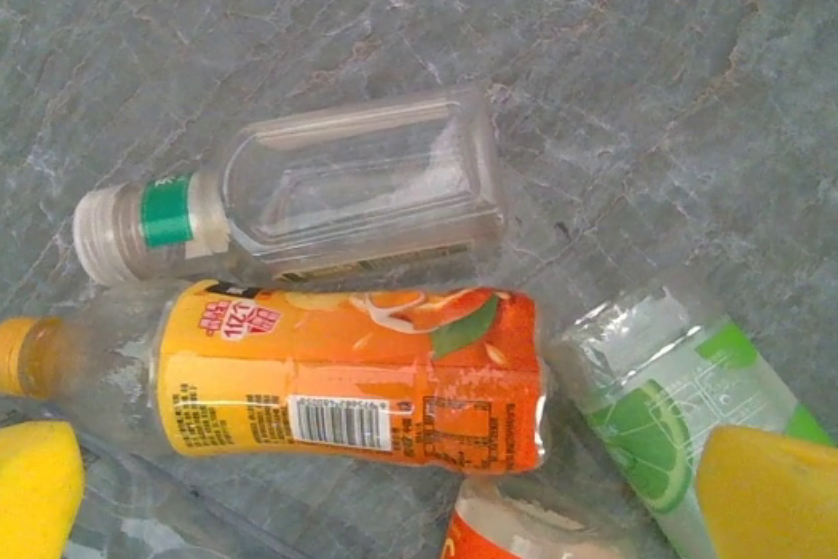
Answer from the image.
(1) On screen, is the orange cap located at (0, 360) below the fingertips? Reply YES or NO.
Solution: NO.
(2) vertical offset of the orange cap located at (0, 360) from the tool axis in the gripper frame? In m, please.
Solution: 0.074 meters down.
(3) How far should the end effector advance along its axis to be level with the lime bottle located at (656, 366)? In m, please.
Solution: 0.082 meters.
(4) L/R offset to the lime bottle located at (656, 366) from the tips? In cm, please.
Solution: 8.2 centimeters right.
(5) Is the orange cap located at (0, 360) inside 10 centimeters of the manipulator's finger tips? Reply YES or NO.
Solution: NO.
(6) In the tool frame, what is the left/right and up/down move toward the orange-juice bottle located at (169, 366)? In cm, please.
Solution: 7.2 centimeters left, 6.1 centimeters down.
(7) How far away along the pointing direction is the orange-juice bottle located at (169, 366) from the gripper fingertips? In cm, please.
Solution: 9.4 centimeters.
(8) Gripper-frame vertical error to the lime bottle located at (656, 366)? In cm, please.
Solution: 5.1 centimeters down.
